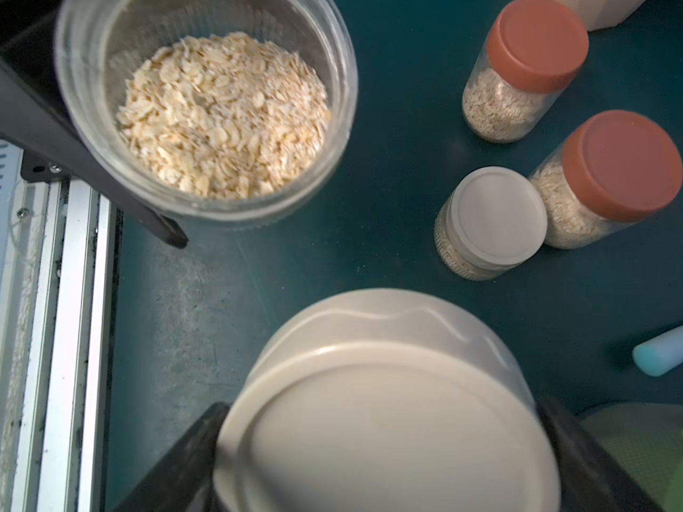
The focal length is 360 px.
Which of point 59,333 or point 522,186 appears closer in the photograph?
point 522,186

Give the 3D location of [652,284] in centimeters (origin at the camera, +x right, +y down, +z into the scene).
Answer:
(31.2, 2.7, 33.5)

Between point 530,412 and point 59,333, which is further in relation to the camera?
point 59,333

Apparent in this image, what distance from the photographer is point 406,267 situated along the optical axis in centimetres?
35.1

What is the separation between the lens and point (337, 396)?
0.271 feet

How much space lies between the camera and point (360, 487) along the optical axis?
0.089 m

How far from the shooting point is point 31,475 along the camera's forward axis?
33.0cm

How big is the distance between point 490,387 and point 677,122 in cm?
50.1

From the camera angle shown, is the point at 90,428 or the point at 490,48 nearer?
the point at 490,48

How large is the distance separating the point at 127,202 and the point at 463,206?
0.240m

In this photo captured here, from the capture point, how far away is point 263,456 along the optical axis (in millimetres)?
90

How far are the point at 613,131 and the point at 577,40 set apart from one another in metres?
0.084

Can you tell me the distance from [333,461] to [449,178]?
329 mm

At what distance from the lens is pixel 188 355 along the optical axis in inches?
13.42

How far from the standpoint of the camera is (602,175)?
9.64 inches

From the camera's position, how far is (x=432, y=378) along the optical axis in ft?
0.253

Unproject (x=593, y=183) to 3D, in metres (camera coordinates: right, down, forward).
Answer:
(0.185, -0.050, 0.244)

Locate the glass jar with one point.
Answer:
(215, 212)
